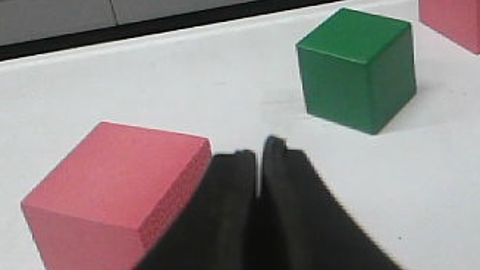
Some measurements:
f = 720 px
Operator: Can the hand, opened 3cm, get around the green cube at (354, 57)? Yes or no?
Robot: No.
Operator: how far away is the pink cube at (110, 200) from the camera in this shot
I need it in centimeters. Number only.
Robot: 29.6
